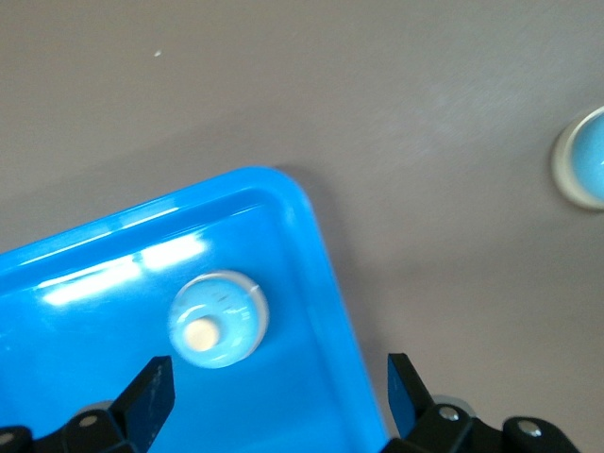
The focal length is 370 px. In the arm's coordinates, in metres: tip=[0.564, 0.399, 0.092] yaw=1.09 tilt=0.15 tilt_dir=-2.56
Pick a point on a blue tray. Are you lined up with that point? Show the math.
Blue tray: at (76, 340)
Spot straight below the gripper: (304, 307)
Gap right in the picture ≈ -0.171 m
Gap up in the picture ≈ -0.026 m
Picture right, in the arm's axes = (cos(yaw), sin(yaw)) = (cos(1.09), sin(1.09)) = (0.462, 0.887)
Picture up, in the arm's axes = (-sin(yaw), cos(yaw)) = (-0.887, 0.462)
Move = gap right · picture right + gap up · picture up = -0.171 · (0.462, 0.887) + (-0.026) · (-0.887, 0.462) = (-0.056, -0.164) m
New position = tip + move = (0.564, 0.399) + (-0.056, -0.164) = (0.508, 0.235) m
Length of the move = √((-0.056)² + (-0.164)²) = 0.173 m
Lined up (within 0.02 m)? 0.173 ≥ 0.02, so no
